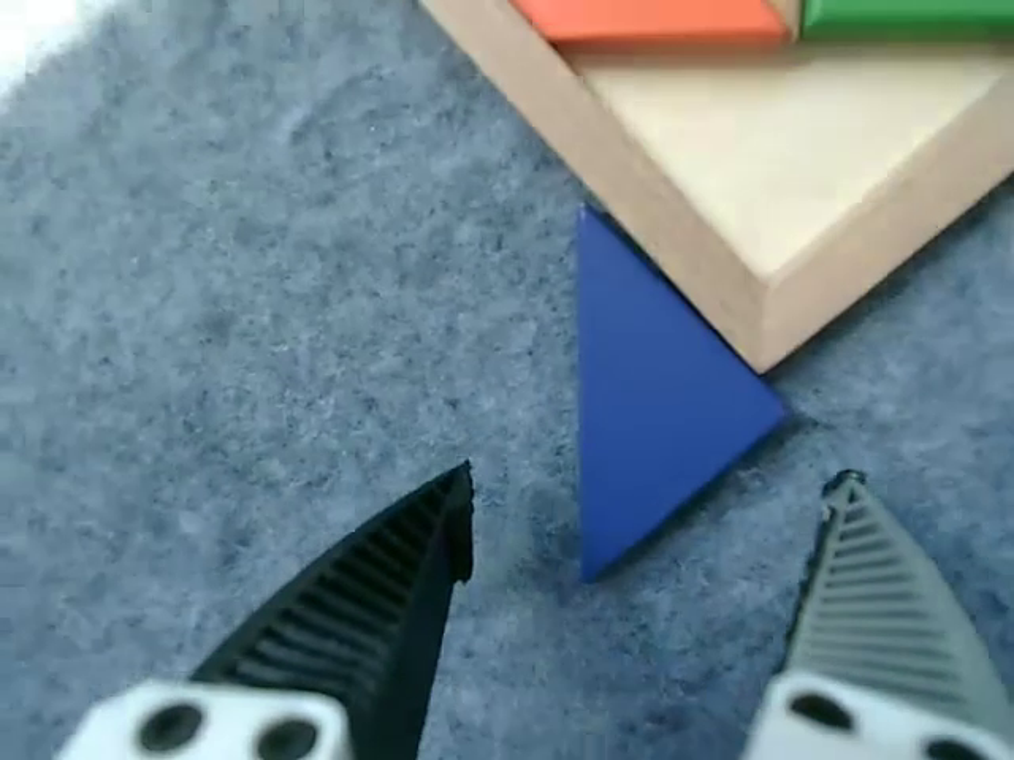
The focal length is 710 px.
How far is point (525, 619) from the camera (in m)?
0.140
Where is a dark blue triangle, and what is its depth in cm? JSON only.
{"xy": [658, 396], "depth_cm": 11.6}
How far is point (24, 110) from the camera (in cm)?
13.3
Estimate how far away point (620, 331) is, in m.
0.115
